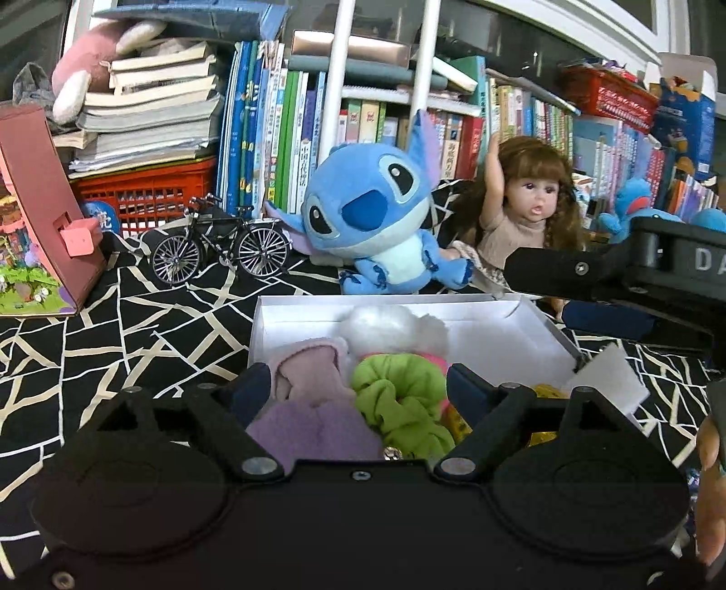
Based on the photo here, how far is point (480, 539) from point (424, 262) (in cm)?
35.7

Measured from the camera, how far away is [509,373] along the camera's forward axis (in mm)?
295

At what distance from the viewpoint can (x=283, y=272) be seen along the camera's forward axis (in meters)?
0.435

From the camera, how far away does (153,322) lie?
30.3 cm

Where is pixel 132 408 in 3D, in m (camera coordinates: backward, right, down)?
(-0.071, -0.061, 0.033)

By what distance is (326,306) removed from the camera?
12.81 inches

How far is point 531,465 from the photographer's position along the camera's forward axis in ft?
0.172

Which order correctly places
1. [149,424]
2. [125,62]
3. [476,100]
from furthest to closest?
[476,100] > [125,62] > [149,424]

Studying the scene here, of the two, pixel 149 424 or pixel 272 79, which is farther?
pixel 272 79

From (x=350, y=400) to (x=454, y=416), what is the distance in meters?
0.074

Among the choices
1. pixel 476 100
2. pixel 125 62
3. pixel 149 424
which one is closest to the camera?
pixel 149 424

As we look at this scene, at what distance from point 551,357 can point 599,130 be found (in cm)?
48.4

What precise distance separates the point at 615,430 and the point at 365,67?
45.7 cm

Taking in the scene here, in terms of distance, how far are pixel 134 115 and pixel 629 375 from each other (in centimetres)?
57.8

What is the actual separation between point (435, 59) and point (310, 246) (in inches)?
12.42

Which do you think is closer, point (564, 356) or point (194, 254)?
point (564, 356)

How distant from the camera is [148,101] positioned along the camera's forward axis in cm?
30.6

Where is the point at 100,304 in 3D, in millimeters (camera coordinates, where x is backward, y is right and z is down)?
(-311, -307, 21)

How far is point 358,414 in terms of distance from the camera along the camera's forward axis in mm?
194

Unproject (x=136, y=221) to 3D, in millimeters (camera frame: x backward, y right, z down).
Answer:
(-378, -302, -88)

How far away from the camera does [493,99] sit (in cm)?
45.8

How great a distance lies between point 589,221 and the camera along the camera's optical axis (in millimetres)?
509

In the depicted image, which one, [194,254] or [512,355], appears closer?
[512,355]
